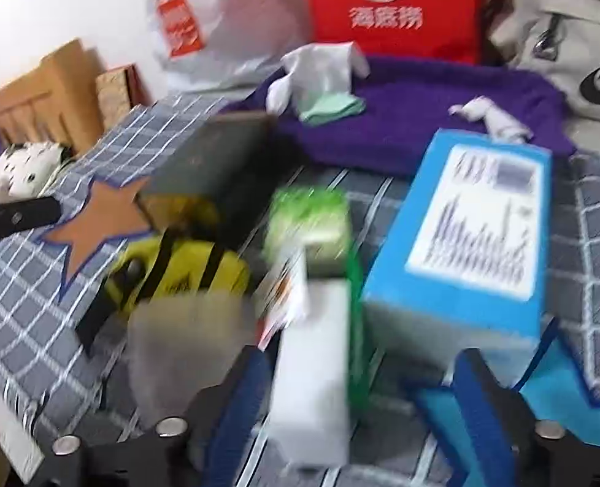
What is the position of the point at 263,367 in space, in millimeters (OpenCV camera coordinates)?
(-12, 37, 108)

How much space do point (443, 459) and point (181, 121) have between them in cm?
50.2

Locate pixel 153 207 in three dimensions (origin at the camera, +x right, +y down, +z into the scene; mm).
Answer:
(-116, -28, 282)

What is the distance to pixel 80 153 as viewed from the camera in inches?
39.29

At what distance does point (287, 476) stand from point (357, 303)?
100 millimetres

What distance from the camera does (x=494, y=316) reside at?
0.150m

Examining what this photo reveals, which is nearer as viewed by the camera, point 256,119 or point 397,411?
point 397,411

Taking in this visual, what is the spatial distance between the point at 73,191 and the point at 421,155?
42.0 cm

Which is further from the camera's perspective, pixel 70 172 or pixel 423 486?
pixel 70 172

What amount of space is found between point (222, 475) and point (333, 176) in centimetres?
28.8

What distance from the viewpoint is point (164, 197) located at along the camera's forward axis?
0.266 metres

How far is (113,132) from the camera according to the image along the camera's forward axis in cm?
52.8

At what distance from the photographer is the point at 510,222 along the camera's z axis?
0.598ft

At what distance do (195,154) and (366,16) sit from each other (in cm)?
31.0

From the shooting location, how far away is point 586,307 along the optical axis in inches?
7.51

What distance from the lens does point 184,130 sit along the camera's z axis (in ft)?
1.567

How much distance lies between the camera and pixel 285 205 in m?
0.285

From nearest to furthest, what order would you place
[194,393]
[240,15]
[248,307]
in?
[194,393] < [248,307] < [240,15]

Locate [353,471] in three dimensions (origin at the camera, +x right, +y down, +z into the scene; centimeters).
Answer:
(2.3, 11.6, 16.5)

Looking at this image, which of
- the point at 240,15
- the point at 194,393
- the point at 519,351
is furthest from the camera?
the point at 240,15

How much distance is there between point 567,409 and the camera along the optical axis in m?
0.153

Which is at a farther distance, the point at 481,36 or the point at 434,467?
the point at 481,36

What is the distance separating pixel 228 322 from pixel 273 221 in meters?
0.085
